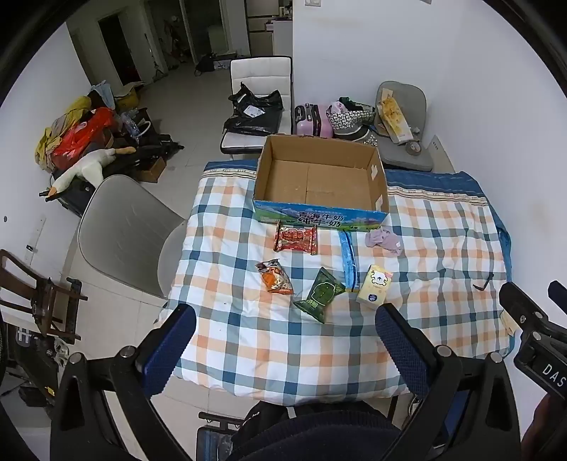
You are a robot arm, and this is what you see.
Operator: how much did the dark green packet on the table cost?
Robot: can't tell from the photo
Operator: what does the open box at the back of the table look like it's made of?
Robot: it looks like it's made of cardboard.
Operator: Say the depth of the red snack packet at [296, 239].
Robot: Roughly 572 millimeters
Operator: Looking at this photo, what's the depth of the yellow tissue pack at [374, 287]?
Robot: Roughly 498 millimeters
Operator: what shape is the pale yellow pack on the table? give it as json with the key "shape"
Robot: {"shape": "rectangular"}
